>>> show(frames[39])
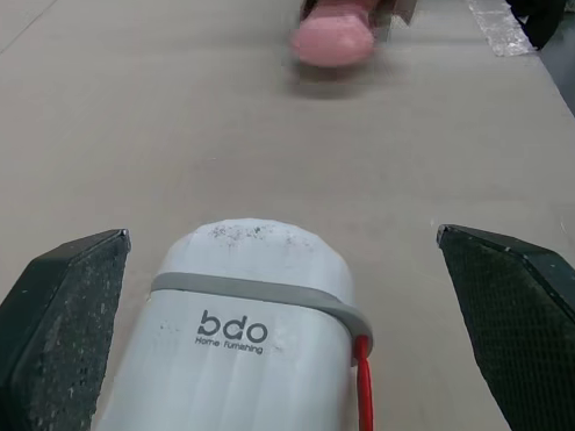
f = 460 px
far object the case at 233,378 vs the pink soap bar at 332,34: pink soap bar
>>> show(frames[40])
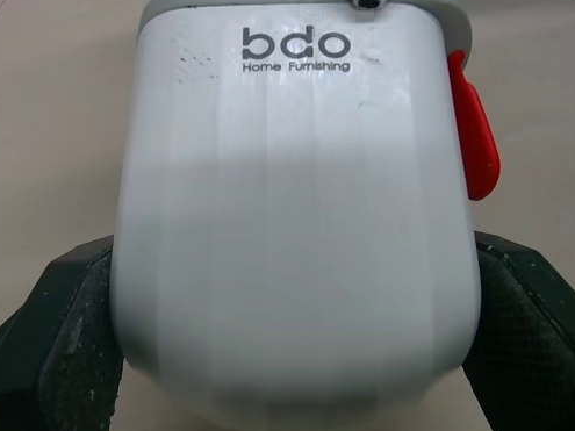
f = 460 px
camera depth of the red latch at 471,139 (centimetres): 9.6
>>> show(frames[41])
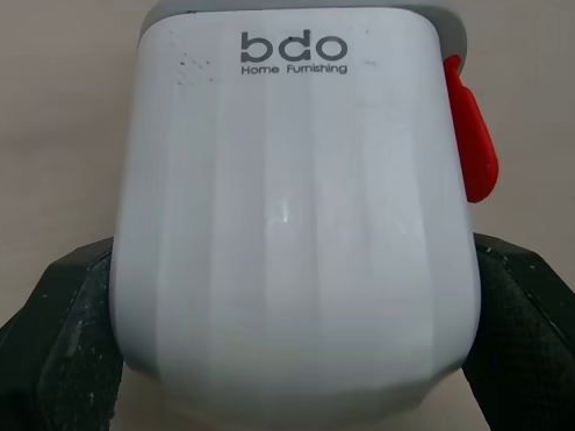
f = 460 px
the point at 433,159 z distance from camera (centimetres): 7.6
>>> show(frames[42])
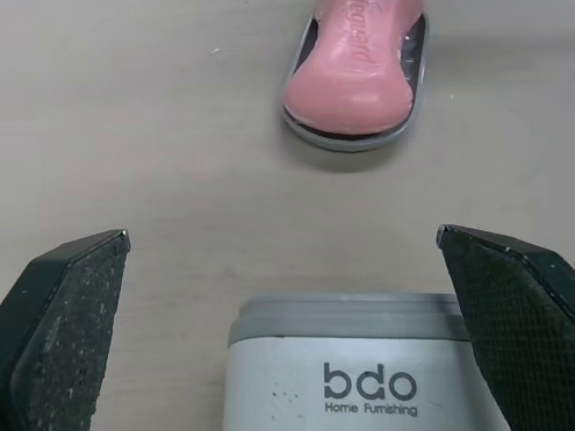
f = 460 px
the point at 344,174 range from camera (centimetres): 17.9
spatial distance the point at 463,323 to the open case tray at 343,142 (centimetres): 9.5
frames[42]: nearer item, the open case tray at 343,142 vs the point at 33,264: point at 33,264
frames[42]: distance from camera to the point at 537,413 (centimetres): 7.3
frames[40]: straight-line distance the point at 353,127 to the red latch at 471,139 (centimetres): 3.3
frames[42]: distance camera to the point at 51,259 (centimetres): 7.3
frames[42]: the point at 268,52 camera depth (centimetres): 22.1
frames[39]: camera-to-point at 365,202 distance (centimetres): 21.1
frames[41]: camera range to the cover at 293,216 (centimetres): 6.9
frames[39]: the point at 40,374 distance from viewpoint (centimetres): 5.9
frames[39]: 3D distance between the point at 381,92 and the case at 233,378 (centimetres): 21.0
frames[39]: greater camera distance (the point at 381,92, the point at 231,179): point at 381,92
